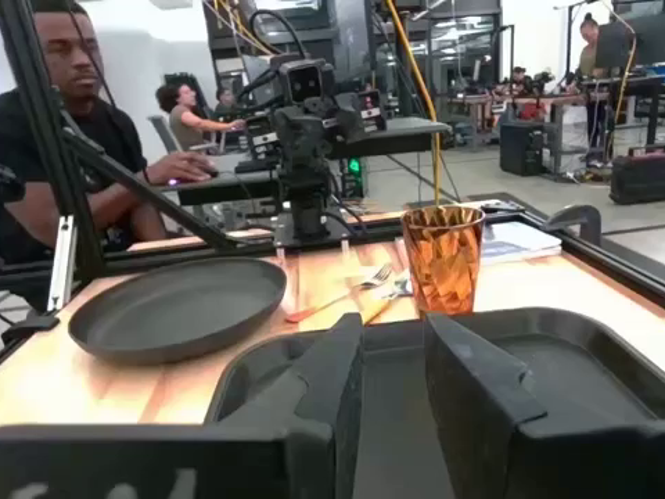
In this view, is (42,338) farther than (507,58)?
No

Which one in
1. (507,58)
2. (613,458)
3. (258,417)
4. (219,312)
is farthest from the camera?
(507,58)

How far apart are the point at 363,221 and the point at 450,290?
1.159 ft

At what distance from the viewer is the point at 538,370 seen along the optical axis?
1.234 ft

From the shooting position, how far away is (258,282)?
61.9cm

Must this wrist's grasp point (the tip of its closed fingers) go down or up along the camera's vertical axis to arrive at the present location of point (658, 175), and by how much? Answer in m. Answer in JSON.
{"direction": "up", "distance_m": 0.547}

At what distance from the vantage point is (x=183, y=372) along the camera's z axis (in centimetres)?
44.8

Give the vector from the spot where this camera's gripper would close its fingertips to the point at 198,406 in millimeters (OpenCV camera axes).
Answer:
(-131, 118, 284)

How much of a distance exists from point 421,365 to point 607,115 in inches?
160.44

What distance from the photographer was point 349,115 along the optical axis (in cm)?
56.1

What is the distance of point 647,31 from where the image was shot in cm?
344.4

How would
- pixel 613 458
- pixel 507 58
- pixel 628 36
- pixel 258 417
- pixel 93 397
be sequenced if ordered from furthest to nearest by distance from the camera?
pixel 507 58
pixel 628 36
pixel 93 397
pixel 258 417
pixel 613 458

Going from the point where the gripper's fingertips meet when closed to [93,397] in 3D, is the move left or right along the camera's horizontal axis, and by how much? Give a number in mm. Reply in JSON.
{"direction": "left", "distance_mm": 236}

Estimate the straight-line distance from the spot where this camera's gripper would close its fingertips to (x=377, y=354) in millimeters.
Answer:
349

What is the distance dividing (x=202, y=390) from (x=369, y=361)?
157mm

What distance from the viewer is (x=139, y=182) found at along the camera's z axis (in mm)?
711

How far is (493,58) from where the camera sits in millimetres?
4662

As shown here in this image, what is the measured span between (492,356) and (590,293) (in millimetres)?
474

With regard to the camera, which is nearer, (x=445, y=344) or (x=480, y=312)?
(x=445, y=344)

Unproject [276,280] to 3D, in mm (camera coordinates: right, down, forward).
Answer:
(-73, 41, 596)

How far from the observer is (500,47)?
4630 millimetres

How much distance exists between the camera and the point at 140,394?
42.0 cm

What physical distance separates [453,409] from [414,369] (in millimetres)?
345

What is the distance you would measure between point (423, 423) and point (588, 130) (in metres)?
4.263

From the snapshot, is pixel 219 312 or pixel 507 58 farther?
pixel 507 58

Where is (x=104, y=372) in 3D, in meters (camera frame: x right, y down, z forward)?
(-0.230, 0.124, 0.463)

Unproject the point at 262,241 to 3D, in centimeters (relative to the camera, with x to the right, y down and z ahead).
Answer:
(-11.3, -1.2, 74.1)
